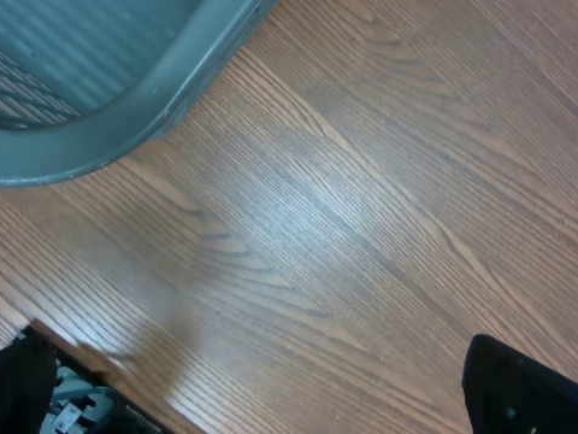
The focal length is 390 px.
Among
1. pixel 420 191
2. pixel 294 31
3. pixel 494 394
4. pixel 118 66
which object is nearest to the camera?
pixel 494 394

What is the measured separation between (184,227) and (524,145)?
1.312 feet

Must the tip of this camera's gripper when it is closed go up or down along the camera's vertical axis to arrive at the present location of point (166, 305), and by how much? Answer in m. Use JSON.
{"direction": "down", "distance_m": 0.060}

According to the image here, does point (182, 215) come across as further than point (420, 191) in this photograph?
No

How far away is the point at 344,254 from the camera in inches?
17.35

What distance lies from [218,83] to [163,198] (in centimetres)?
13.3

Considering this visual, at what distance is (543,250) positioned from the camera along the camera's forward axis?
0.49m

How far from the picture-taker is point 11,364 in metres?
0.07

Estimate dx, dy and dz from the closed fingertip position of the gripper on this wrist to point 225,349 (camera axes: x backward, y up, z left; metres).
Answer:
(-0.325, -0.109, 0.060)

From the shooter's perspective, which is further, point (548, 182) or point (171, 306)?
point (548, 182)

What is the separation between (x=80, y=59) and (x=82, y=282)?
0.23m

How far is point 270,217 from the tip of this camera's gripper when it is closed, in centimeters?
33.0

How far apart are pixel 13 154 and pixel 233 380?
1.159 ft

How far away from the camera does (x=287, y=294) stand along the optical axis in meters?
0.43

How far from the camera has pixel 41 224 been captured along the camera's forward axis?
1.237 ft

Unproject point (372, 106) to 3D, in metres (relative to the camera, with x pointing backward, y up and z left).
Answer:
(-0.439, 0.121, -0.091)

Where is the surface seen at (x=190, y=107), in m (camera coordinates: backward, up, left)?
(-0.401, 0.114, 0.103)

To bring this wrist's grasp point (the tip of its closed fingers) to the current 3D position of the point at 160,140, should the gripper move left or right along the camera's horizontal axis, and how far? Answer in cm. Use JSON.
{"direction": "left", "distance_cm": 12.4}

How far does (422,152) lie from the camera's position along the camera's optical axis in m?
0.45

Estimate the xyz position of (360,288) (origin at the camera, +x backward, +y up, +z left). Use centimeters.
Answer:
(-44.6, -8.0, -7.9)

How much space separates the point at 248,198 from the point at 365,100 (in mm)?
167

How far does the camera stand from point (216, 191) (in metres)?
0.41

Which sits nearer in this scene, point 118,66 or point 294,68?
point 118,66

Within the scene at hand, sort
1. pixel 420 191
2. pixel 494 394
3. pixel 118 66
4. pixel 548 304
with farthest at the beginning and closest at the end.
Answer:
1. pixel 548 304
2. pixel 420 191
3. pixel 118 66
4. pixel 494 394

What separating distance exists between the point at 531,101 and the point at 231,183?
1.182 ft

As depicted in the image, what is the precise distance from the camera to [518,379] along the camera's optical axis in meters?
0.08

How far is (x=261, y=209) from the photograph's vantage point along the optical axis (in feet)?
1.38
